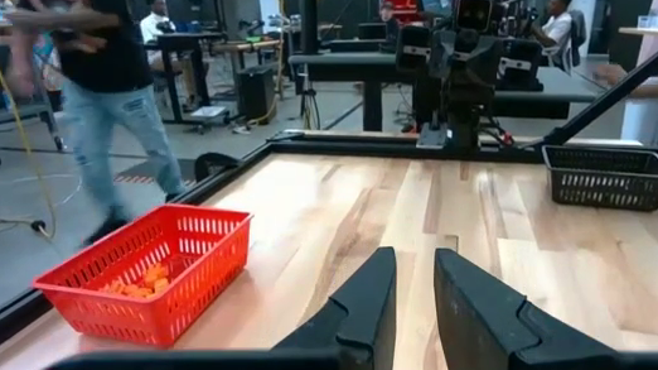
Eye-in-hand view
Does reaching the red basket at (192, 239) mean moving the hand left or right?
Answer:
That's left.
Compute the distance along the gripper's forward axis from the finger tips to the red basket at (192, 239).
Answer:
Around 29.2 cm forward.
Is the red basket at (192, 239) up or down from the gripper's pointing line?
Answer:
The gripper should go down.
